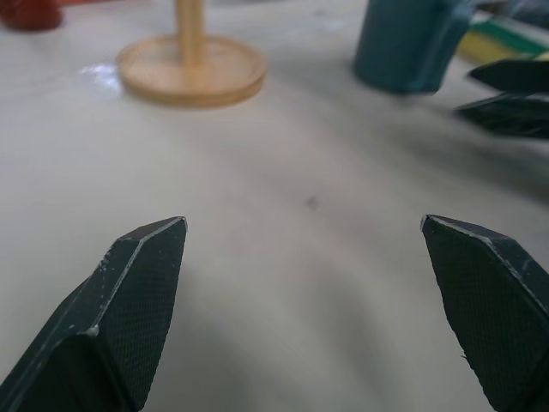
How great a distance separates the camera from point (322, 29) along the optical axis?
41.2 cm

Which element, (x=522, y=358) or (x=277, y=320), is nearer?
(x=522, y=358)

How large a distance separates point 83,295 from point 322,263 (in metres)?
0.11

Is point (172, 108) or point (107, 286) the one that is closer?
point (107, 286)

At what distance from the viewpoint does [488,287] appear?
0.07m

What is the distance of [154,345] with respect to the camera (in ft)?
0.24

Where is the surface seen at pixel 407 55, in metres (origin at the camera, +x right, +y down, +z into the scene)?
(0.115, -0.133, 0.289)

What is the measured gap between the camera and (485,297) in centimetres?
7.2

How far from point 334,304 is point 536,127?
0.18 metres

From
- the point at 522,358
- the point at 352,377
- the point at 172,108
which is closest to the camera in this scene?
the point at 522,358

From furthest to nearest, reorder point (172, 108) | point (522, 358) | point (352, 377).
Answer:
point (172, 108) → point (352, 377) → point (522, 358)

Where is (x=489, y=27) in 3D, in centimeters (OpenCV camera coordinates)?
(25.2, -21.3, 39.2)

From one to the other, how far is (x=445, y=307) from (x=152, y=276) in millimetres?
75

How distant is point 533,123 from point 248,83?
201 millimetres

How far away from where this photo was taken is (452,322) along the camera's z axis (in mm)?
86

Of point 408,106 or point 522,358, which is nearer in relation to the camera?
point 522,358

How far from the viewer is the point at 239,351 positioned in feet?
0.40

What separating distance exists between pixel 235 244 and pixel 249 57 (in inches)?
8.66

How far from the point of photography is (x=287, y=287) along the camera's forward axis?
14.6 centimetres

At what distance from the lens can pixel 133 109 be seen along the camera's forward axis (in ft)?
0.78

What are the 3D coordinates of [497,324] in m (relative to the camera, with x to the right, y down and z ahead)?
(0.045, 0.024, 0.068)

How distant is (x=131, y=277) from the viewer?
66mm
